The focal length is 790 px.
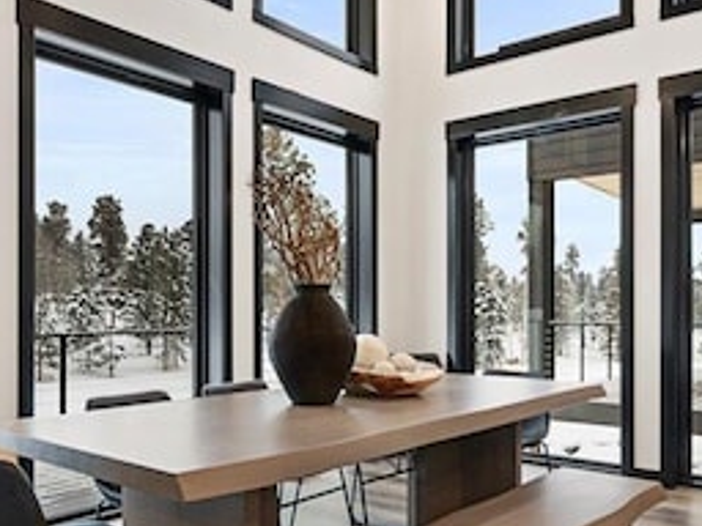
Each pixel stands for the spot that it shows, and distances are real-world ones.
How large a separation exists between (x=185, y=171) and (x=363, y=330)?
196 centimetres

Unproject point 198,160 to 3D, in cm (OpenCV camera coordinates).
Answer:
(-90, -59, 463)

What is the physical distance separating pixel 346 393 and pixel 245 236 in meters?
1.92

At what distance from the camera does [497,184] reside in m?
5.75

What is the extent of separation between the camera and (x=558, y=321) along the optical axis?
17.6ft

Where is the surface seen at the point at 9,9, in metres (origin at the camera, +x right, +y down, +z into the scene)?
(-1.54, -1.13, 3.54)

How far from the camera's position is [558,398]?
2979 mm

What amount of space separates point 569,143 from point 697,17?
1.02 meters

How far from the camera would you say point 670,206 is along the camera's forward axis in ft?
15.9

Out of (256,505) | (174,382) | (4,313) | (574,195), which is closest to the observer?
(256,505)

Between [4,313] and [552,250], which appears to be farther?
[552,250]

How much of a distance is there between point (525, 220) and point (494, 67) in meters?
1.09

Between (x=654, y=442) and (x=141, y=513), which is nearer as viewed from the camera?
(x=141, y=513)

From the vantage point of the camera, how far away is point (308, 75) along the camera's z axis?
5301 millimetres

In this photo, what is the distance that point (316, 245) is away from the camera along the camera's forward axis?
262cm

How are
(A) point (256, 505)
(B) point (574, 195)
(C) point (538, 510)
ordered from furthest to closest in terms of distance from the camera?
(B) point (574, 195) > (C) point (538, 510) > (A) point (256, 505)

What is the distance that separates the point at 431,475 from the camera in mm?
3165

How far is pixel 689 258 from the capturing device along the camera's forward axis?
484 cm

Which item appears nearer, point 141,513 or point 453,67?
point 141,513

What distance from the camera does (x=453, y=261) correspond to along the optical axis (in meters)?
5.81

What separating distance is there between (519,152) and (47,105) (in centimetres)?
320

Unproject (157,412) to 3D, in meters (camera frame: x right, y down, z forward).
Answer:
(-0.63, 0.49, 2.50)

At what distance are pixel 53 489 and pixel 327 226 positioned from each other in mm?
2449
